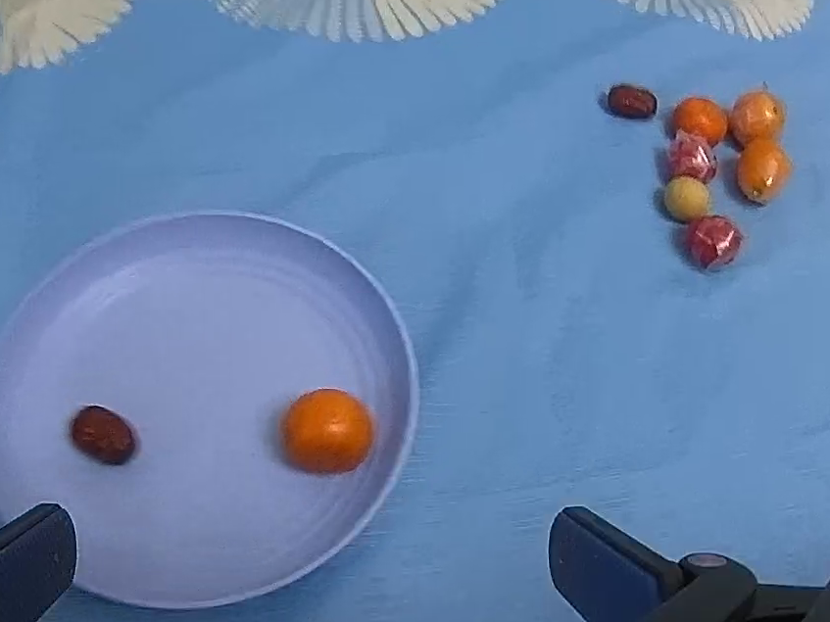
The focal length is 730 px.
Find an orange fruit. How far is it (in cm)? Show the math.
Location: (327, 431)
Endpoints: (279, 432), (375, 432)
Apparent size = 375 - 279 = 96 px
True size: about 4.0 cm
Depth = focal length * true size / apparent size = 730 * 4.0 / 96 = 30.4 cm
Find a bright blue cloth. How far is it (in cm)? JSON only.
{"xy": [584, 386], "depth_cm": 33.4}
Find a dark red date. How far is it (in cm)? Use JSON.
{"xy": [101, 433], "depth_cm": 30.8}
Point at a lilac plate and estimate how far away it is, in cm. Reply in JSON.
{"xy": [181, 270], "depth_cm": 36.7}
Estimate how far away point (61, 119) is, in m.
0.453
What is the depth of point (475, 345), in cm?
35.0
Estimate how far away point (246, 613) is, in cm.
28.3
